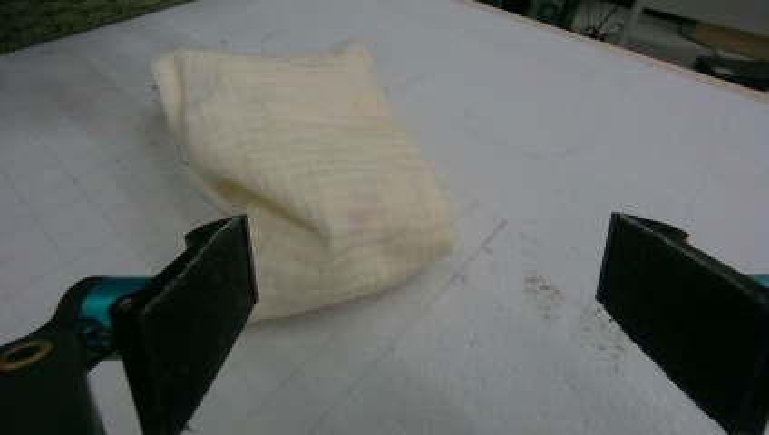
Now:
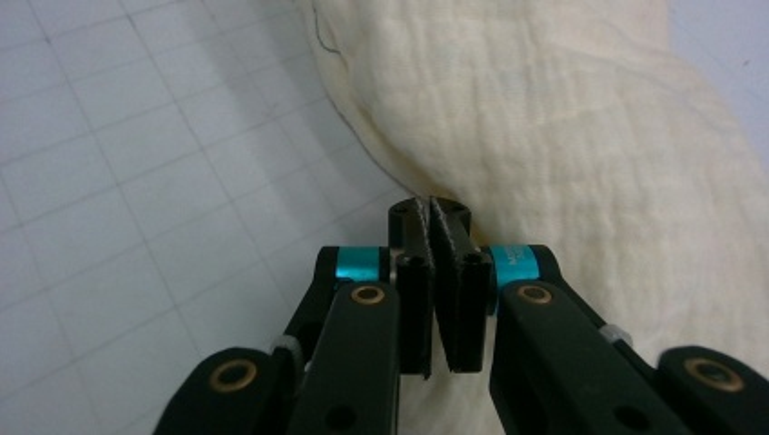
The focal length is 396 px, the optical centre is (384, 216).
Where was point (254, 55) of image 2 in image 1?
[151, 181]
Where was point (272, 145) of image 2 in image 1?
[163, 223]
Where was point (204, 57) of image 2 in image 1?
[119, 189]
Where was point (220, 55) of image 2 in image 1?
[130, 186]
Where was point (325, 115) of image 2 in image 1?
[195, 201]
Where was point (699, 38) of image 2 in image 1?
[435, 109]
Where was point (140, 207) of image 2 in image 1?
[81, 270]
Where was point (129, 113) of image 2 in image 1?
[74, 226]
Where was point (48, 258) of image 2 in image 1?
[23, 308]
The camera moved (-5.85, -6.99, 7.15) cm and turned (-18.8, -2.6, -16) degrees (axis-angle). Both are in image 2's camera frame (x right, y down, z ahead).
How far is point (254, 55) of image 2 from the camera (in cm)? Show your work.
Same point in image 1: (151, 181)
Lens distortion: small
Corrected for the turn = (151, 181) rotated by (18.8, 2.6, 16) degrees = (188, -24)
Disparity in y = -24 − 55 = -79 px
Pixels from centre = -24 − 216 = -240 px
Depth = (focal length × move down − pixels from centre × move ahead) ÷ disparity = (396 × (-6.99) − (-240) × 7.15) ÷ (-79) = (-2768.04 − (-1716)) ÷ (-79) = -1052.04 ÷ (-79) = 13.3 cm
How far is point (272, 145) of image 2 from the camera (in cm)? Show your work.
Same point in image 1: (163, 223)
Lens distortion: small
Corrected for the turn = (163, 223) rotated by (18.8, 2.6, 16) degrees = (196, 28)
Disparity in y = 28 − 145 = -117 px
Pixels from centre = 28 − 216 = -188 px
Depth = (focal length × move down − pixels from centre × move ahead) ÷ disparity = (396 × (-6.99) − (-188) × 7.15) ÷ (-117) = (-2768.04 − (-1344.2)) ÷ (-117) = -1423.84 ÷ (-117) = 12.2 cm
